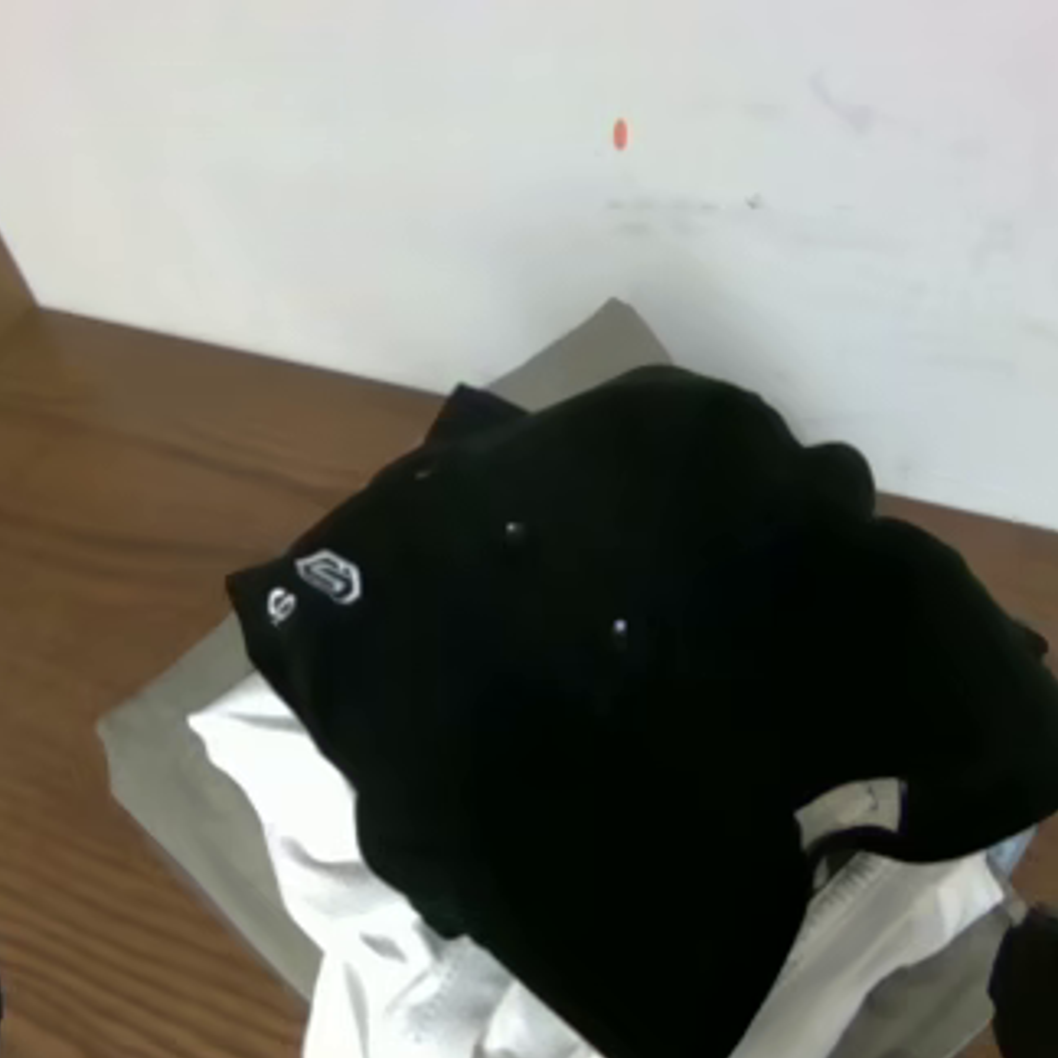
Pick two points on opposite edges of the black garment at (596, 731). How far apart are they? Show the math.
Actual size ≈ 17.9 cm
Edge pixels: (403, 889), (874, 506)
Apparent size = √((874 - 403)² + (889 - 506)²) = 607 px
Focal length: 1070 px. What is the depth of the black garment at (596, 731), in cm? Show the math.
Distance = focal length · actual size / apparent size = 1070 · 17.9 / 607 = 31.6 cm
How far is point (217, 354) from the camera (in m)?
0.592
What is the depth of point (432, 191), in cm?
45.5
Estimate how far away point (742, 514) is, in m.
0.325
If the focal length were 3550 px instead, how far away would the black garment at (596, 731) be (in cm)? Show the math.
Distance = focal length · actual size / apparent size = 3550 · 17.9 / 607 = 104.7 cm
